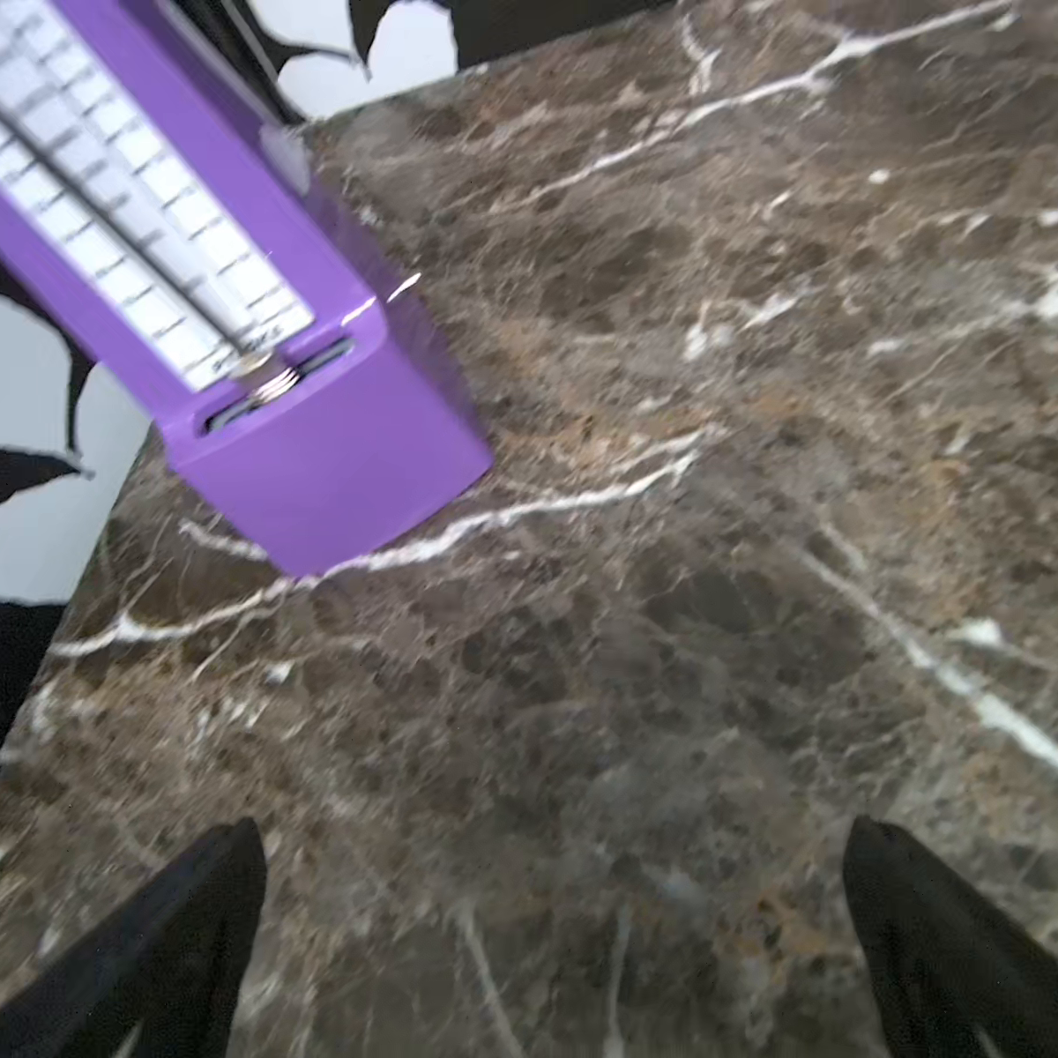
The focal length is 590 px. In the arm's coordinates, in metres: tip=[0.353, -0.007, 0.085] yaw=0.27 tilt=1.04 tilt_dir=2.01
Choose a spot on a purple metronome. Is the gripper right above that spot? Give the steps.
Purple metronome: pixel (279, 367)
Spot straight below the gripper: (636, 868)
Offset right in the picture ≈ -0.095 m
Offset up in the picture ≈ 0.130 m
Picture right, in the arm's axes = (cos(yaw), sin(yaw)) = (cos(0.27), sin(0.27)) = (0.964, 0.267)
Picture up, in the arm's axes = (-sin(yaw), cos(yaw)) = (-0.267, 0.964)
Move = offset right × picture right + offset up × picture up = -0.095 × (0.964, 0.267) + 0.130 × (-0.267, 0.964) = (-0.126, 0.100) m
Target = tip + move = (0.353, -0.007) + (-0.126, 0.100) = (0.227, 0.093) m
Distance to move = √((-0.126)² + 0.100²) = 0.161 m
Lined up (within 0.02 m)? 0.161 ≥ 0.02, so no
